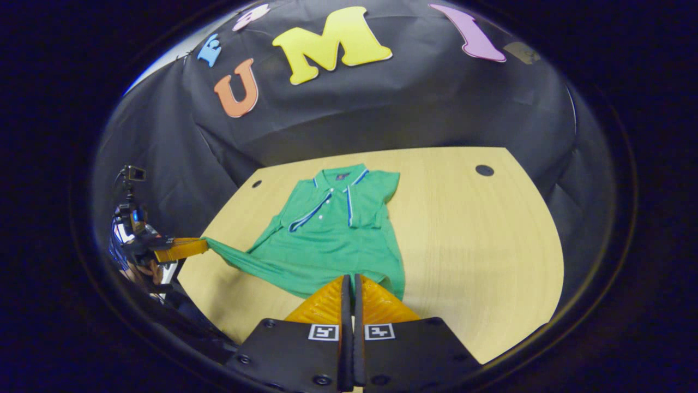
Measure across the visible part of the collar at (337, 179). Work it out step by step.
Physical size: about 16.7 cm
Edges: (314, 183), (365, 175)
Size in pixels = sqrt((365 - 314)^2 + (183 - 175)^2) = 52 px
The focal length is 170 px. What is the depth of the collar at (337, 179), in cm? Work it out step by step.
Depth = focal length * physical size / size in pixels = 170 * 16.7 / 52 = 54.6 cm
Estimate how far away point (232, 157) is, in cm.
81.2
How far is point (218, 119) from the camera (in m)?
0.629
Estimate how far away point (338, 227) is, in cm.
38.1
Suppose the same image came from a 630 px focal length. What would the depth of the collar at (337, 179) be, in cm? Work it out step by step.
Depth = focal length * physical size / size in pixels = 630 * 16.7 / 52 = 202.3 cm
